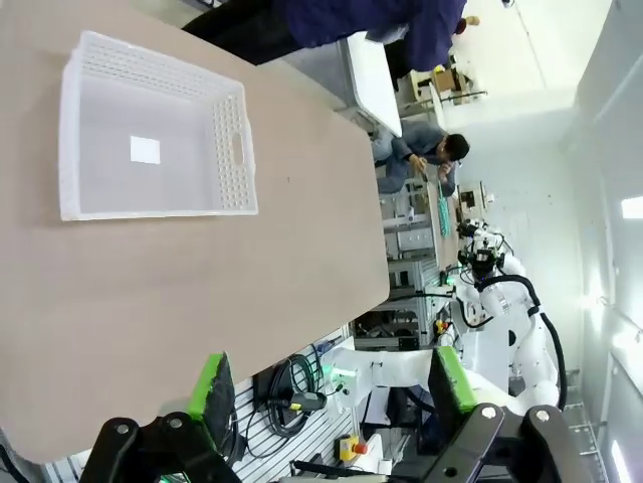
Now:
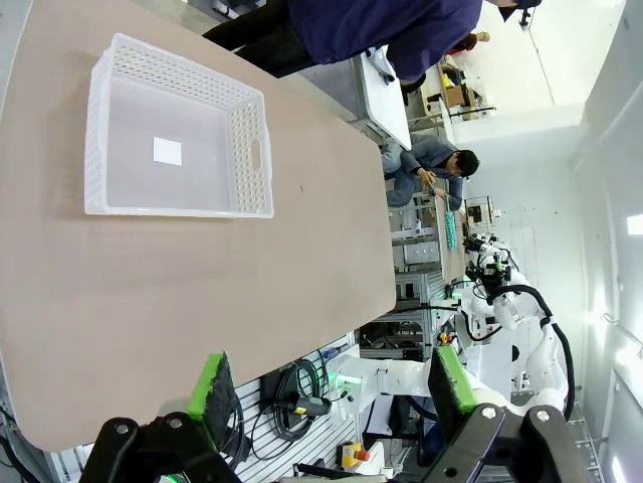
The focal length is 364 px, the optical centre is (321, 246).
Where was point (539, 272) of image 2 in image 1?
[533, 256]
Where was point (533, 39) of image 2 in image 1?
[524, 22]
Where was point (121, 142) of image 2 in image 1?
[96, 143]
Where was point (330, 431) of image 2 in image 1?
[326, 425]
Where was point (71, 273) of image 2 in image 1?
[50, 282]
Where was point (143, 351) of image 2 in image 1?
[127, 358]
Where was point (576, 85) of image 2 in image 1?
[567, 68]
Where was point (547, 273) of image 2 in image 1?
[541, 257]
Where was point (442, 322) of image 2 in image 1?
[437, 309]
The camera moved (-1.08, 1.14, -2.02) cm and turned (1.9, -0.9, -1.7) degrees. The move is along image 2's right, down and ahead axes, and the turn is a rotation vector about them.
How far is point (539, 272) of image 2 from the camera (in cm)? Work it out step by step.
In image 1: (533, 256)
Lens distortion: too large to triangulate
Depth ≈ 401.4 cm
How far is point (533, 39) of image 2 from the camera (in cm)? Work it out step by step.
In image 1: (524, 22)
Lens distortion: too large to triangulate
Depth ≈ 332.2 cm
